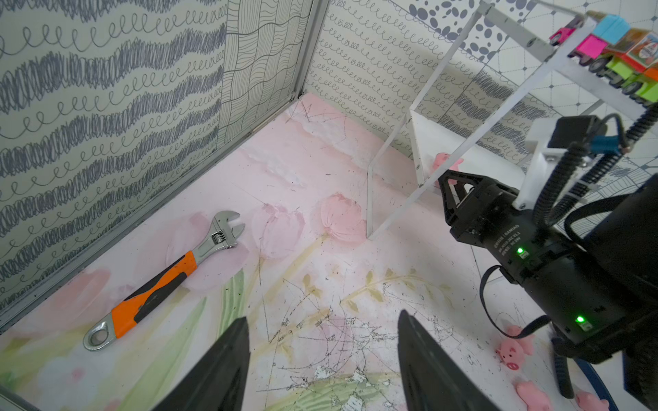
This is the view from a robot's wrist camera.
Along the camera's viewing axis, the surface at (271,169) is 45.4 centimetres out.
In this image, the depth of the surface at (149,22) is roughly 23.4 centimetres.
The distance from the camera to the surface at (393,362) is 33.2 centimetres.
From the lens, the surface at (202,384) is about 6.3 centimetres away.
The surface at (324,202) appears at a camera distance of 45.7 centimetres.
The surface at (351,236) sits deeper in the scene than the surface at (596,50), by 22.4 centimetres.
